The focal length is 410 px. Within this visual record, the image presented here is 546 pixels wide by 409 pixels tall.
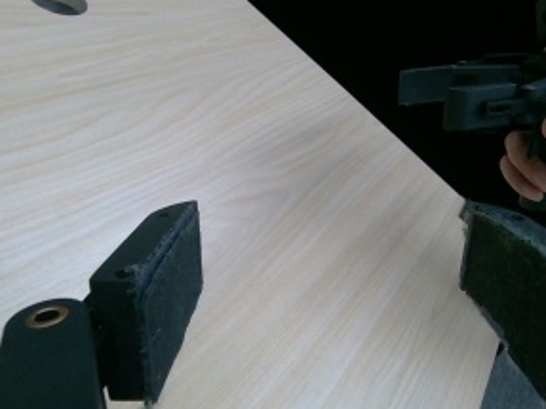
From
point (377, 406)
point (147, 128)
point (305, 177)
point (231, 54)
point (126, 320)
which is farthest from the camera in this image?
point (231, 54)

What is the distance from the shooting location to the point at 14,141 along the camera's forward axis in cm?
28.8

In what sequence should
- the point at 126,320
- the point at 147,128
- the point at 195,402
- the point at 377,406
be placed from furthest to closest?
the point at 147,128 > the point at 377,406 > the point at 195,402 > the point at 126,320

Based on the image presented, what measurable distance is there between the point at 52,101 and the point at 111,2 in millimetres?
166

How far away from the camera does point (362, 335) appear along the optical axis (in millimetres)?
311

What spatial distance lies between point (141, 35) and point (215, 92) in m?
0.094

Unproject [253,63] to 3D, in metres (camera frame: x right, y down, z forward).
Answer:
(-0.021, -0.161, 0.473)

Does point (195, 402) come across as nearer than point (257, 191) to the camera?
Yes

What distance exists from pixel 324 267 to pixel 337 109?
0.229 m

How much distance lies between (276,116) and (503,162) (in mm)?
220

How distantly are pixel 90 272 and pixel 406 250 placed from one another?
0.275 m

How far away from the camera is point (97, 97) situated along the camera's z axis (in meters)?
0.343

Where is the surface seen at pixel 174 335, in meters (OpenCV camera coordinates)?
(-0.019, 0.026, 0.083)

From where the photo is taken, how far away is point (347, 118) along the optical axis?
0.487 m

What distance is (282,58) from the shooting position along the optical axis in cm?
50.7

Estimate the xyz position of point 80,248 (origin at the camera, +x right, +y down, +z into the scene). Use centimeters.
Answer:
(-11.9, 2.7, 26.3)

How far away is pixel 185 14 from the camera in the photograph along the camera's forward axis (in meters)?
0.474

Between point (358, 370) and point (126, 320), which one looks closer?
point (126, 320)

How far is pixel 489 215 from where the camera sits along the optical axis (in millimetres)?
89

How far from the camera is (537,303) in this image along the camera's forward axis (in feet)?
0.239

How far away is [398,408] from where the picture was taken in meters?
0.288

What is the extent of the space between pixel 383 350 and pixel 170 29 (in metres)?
0.379

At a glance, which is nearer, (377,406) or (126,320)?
(126,320)
